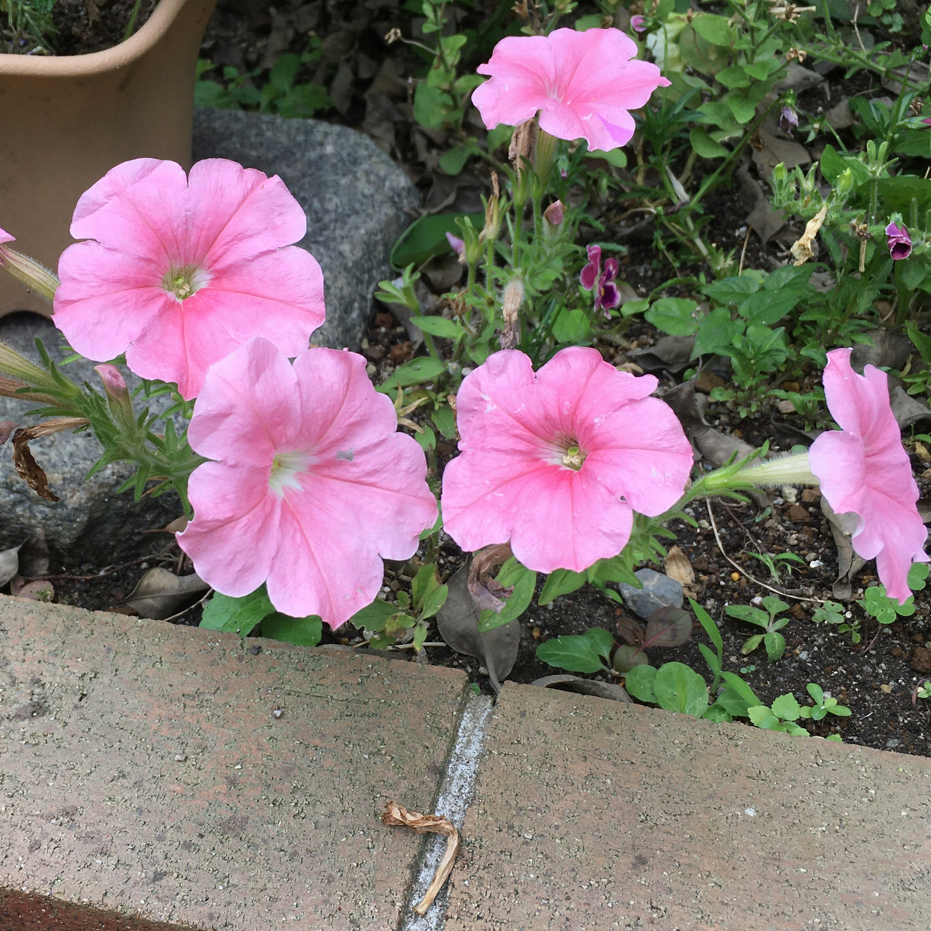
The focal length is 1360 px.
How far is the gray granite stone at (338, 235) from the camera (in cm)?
68.6
